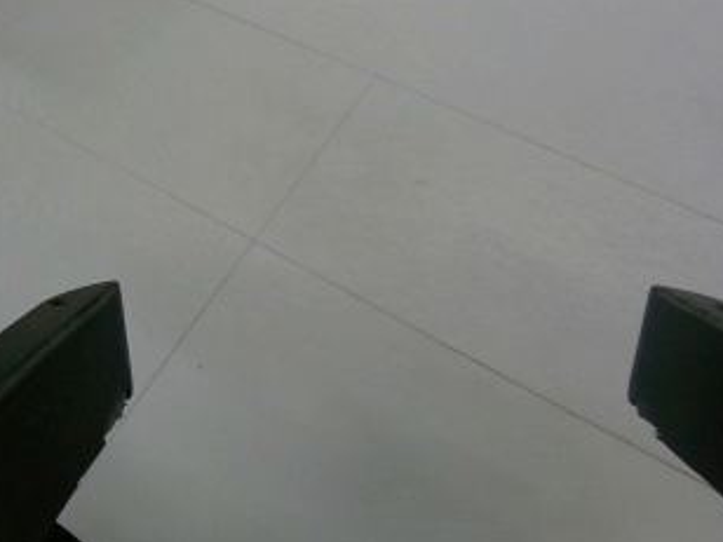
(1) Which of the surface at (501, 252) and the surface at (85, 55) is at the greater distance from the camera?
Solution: Of the two, the surface at (501, 252) and the surface at (85, 55), the farther is the surface at (85, 55).
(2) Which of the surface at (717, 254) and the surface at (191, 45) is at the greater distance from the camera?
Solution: Of the two, the surface at (717, 254) and the surface at (191, 45), the farther is the surface at (191, 45).
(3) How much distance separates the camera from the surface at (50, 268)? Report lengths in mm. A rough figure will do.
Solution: The scene depth at the surface at (50, 268) is 182 millimeters.
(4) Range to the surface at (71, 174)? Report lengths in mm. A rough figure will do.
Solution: The distance between the camera and the surface at (71, 174) comes out to 198 millimeters.
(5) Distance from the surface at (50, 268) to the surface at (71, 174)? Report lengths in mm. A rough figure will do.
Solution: Measured point to point, the surface at (71, 174) and the surface at (50, 268) are 41 millimeters apart.
